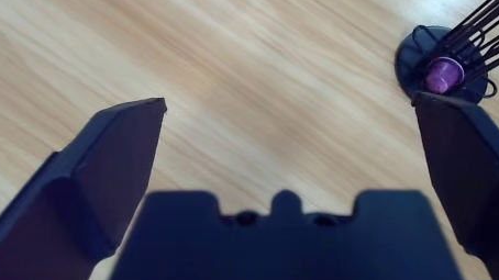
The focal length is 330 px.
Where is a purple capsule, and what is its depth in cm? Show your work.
Location: (446, 74)
Edges: (434, 61), (451, 88)
Span in pixels = sqrt((451 - 434)**2 + (88 - 61)**2) = 32 px
Real span ~ 3.3 cm
Distance from the camera = focal length * real span / span in pixels = 330 * 3.3 / 32 = 34.0 cm
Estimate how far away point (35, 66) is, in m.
0.326
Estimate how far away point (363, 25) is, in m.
0.389
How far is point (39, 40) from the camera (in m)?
0.333
